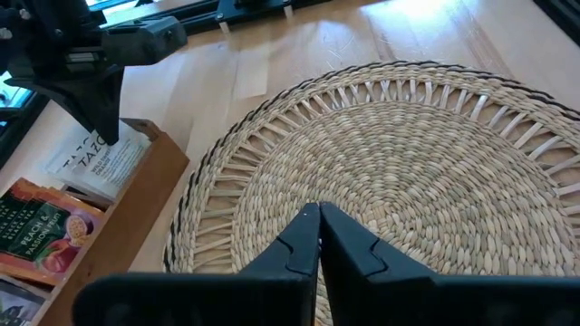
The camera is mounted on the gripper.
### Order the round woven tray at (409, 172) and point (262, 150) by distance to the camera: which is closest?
the round woven tray at (409, 172)

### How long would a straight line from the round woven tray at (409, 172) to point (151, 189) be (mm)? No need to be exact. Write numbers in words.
two hundred forty millimetres

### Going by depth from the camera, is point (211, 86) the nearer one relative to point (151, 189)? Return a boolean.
false

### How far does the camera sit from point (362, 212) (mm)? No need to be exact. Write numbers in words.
two hundred thirty-nine millimetres

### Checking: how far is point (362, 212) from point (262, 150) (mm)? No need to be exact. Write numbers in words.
one hundred twenty-two millimetres

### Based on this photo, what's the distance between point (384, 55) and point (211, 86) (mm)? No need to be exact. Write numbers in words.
two hundred thirty-one millimetres

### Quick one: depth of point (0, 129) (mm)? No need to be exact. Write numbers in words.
four hundred thirty-eight millimetres

